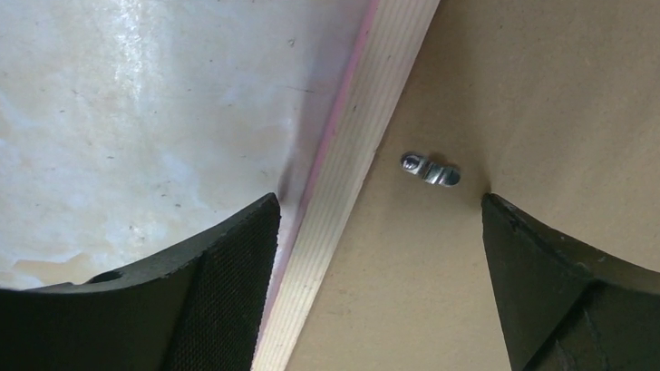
### Which way must you shift to be aligned with the small metal clip @ (440,175): left or right?
right

